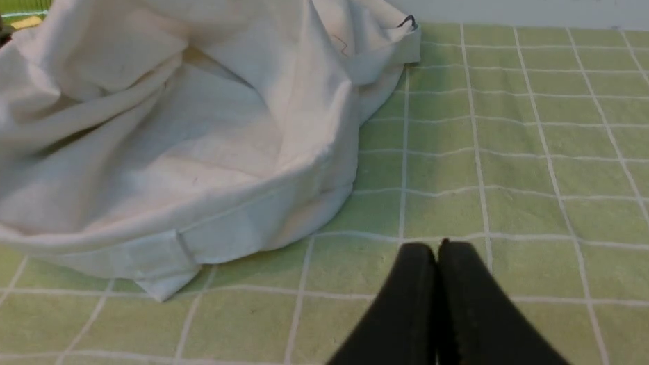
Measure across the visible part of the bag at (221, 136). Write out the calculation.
True size ≈ 17.6 cm
Edge pixels: (17, 32), (344, 200)
Size in the image = √((344 − 17)² + (200 − 32)²) = 368 px
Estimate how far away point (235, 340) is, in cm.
28.0
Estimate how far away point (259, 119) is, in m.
0.41
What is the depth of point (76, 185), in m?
0.30
